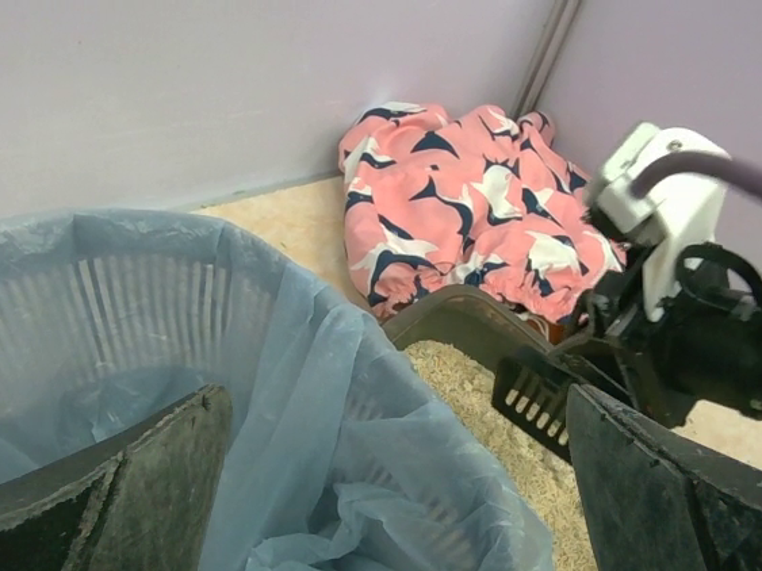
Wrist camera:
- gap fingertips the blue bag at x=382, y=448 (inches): 3.4
